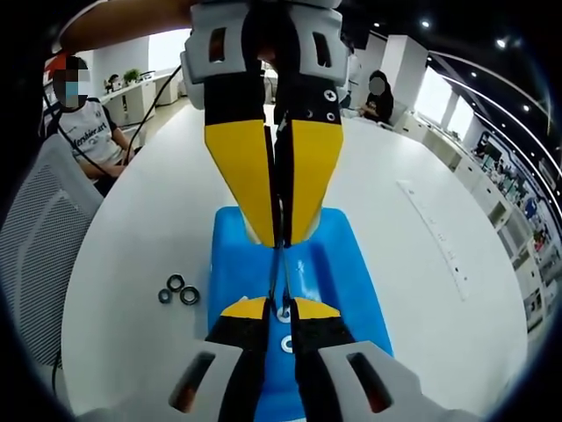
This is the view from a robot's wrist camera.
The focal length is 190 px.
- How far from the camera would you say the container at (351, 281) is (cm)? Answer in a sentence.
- The distance between the lens and the container at (351, 281) is 15 cm.
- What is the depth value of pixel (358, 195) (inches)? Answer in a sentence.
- The estimated depth of pixel (358, 195) from the camera is 12 in.
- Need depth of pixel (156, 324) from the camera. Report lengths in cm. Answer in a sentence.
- The estimated depth of pixel (156, 324) from the camera is 12 cm.
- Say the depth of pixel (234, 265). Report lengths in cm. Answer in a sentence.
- Relative to the camera, pixel (234, 265) sits at a depth of 18 cm.
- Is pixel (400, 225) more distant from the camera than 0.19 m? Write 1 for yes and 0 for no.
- 1
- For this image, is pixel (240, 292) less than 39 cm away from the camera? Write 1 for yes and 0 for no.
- 1
